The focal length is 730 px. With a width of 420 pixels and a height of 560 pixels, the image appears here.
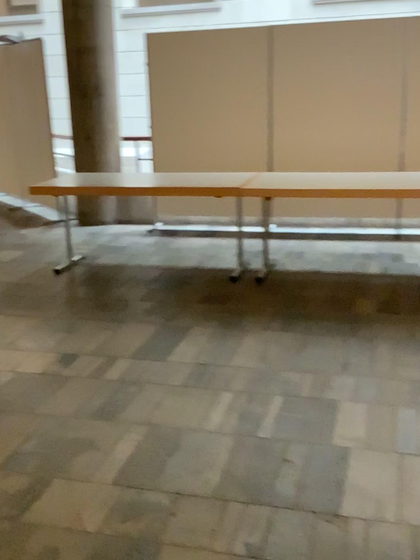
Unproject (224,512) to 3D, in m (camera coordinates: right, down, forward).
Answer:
(0.05, 0.83, 2.62)

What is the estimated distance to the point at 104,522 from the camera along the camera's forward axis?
2567 millimetres

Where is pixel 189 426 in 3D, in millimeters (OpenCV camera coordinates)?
(-90, 663, 3295)

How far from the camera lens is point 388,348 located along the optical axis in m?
4.15

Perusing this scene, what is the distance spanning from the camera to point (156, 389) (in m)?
3.72

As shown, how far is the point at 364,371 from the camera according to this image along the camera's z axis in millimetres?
3829

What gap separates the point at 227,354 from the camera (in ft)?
13.6

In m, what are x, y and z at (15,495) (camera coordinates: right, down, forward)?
(-0.74, 0.82, 2.74)

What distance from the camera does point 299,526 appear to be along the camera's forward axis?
2.53 m

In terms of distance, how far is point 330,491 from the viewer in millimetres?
2739

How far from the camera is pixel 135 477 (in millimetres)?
2862

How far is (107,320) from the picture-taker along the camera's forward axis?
474cm
